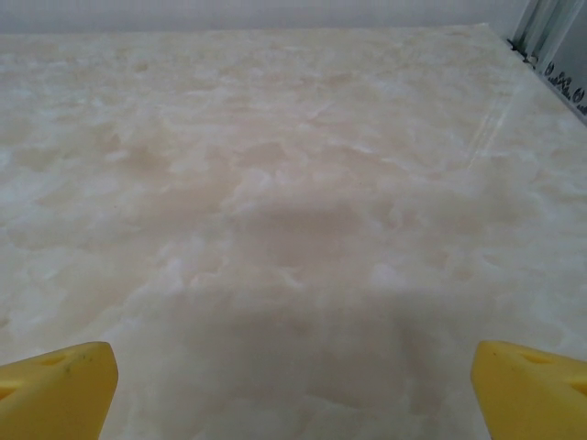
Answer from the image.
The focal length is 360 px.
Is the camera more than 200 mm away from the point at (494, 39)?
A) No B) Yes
B
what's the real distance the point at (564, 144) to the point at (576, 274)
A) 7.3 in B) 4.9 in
B
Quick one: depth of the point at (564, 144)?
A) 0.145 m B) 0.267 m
B
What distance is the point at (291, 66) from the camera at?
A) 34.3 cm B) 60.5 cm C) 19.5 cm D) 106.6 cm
A
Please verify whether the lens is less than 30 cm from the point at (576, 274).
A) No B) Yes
B
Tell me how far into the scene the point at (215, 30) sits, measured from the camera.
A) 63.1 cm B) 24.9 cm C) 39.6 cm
C
